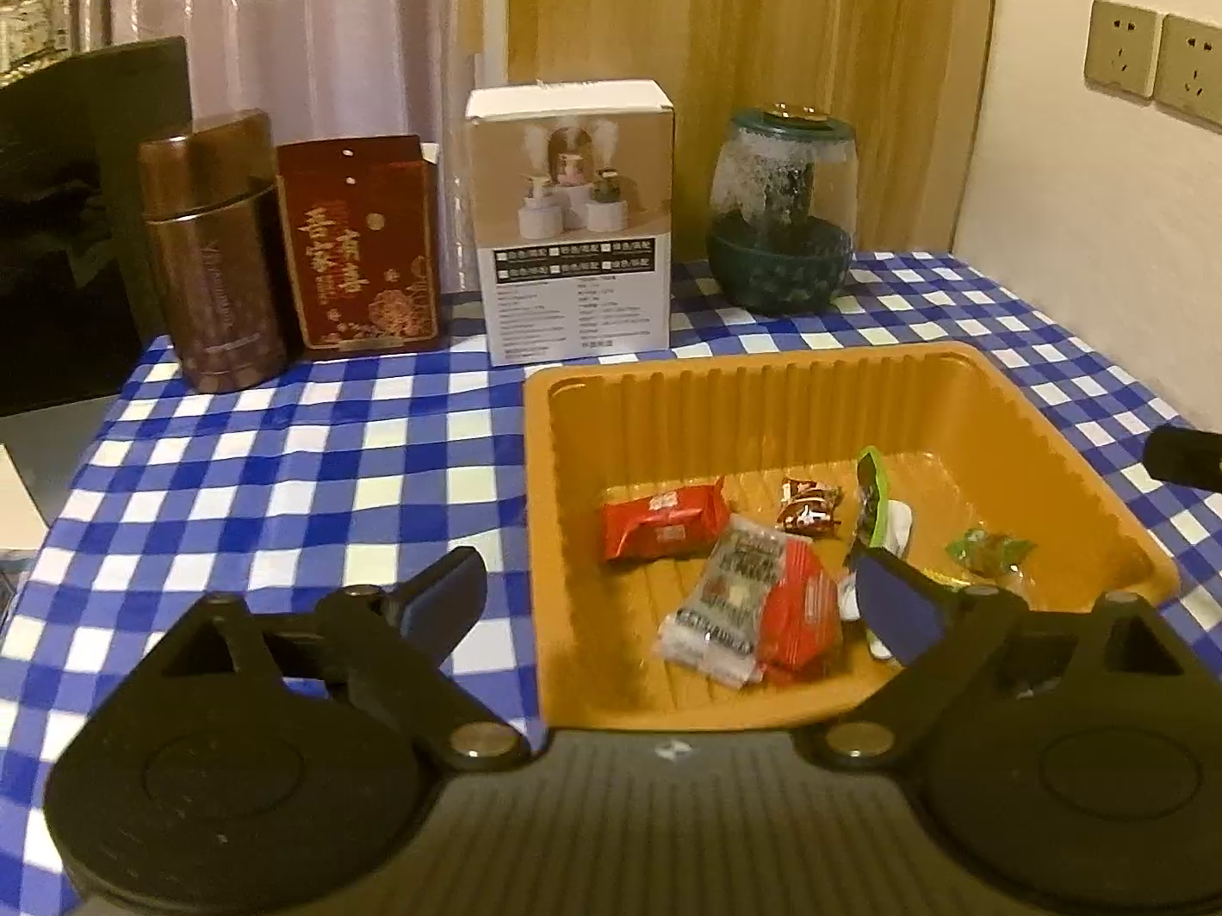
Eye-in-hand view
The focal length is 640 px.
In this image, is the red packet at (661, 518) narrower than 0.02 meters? No.
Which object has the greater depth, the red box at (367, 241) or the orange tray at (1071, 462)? The red box.
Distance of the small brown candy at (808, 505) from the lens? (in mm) 324 millimeters.
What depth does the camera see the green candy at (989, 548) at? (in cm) 29.7 centimeters.
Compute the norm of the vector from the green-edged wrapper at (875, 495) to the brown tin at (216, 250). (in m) 0.437 meters.
